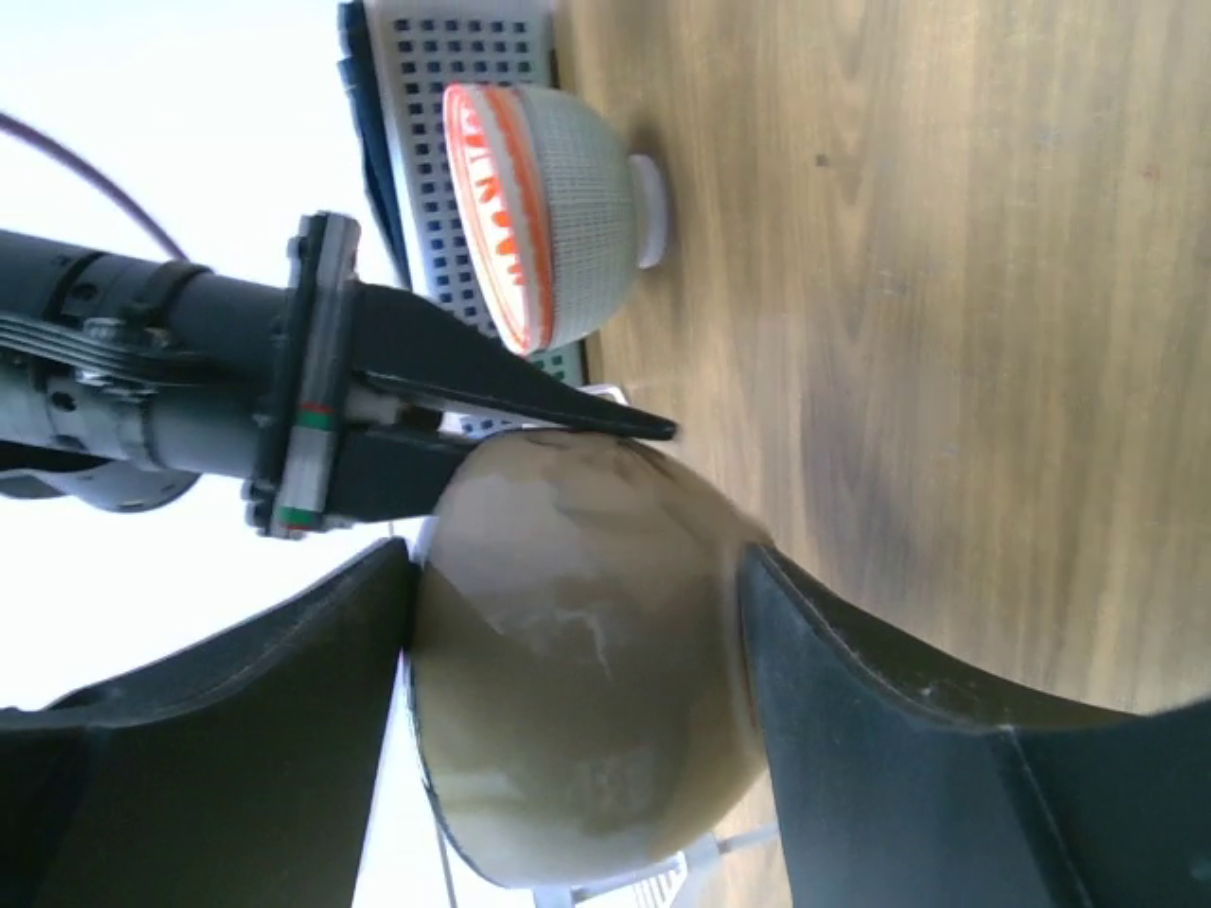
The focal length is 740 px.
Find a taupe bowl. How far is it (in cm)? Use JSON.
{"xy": [591, 738], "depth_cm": 13.1}
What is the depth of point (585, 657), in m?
0.132
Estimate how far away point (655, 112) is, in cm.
31.0
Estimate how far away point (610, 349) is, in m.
0.449
